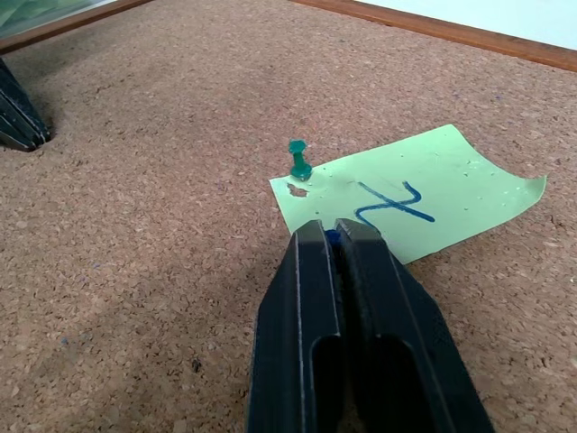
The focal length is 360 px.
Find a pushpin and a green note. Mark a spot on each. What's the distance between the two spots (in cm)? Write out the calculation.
Pushpin: at (301, 170), depth ≈ 12.8 cm
Green note: at (424, 188), depth ≈ 12.4 cm
Offset in the image plane ≈ 4.3 cm
Depth offset = 12.8 − 12.4 = 0.4 cm
Distance = √(offset in the image plane² + depth offset²) = √(4.3² + 0.4²) = 4.3 cm
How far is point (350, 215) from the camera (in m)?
0.118
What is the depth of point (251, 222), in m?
0.119
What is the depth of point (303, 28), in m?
0.223
